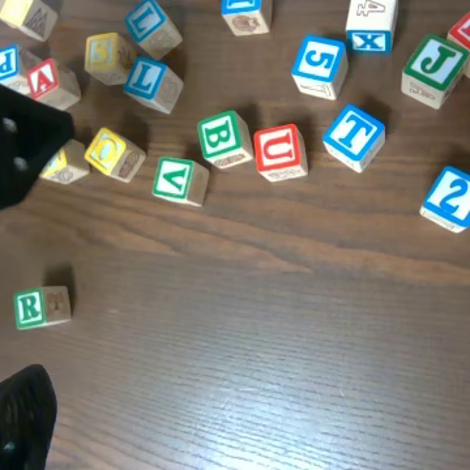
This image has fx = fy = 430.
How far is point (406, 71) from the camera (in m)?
0.269
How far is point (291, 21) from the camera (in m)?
0.329
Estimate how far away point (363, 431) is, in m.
0.282
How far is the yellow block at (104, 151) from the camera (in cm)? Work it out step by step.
Actual size ≈ 3.0 cm
Edges: (95, 166), (116, 134)
Apparent size = √((116 - 95)² + (166 - 134)²) = 38 px
Depth = focal length × actual size / apparent size = 430 × 3.0 / 38 = 33.9 cm
